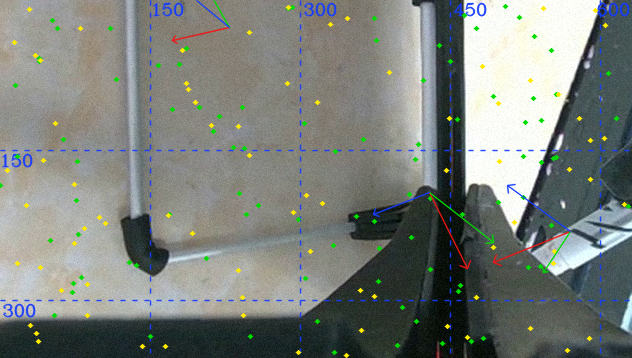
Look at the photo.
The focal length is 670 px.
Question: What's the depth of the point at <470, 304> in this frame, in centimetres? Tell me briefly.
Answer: 8.4 cm or so.

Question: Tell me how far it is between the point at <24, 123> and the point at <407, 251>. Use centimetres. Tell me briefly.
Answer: Around 20.7 cm, point to point.

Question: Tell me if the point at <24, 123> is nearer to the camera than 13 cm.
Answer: no

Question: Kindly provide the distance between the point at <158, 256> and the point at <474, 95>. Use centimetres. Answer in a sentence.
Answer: That's roughly 18.6 cm.

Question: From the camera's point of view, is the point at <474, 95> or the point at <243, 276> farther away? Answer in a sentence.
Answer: The point at <474, 95> is further away.

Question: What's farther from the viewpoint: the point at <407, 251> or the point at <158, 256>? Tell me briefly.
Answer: Farther: the point at <158, 256>

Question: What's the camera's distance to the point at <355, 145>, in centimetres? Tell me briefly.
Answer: Estimated at 33.7 cm.

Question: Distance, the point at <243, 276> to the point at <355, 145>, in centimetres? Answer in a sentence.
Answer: The distance is about 8.0 cm.

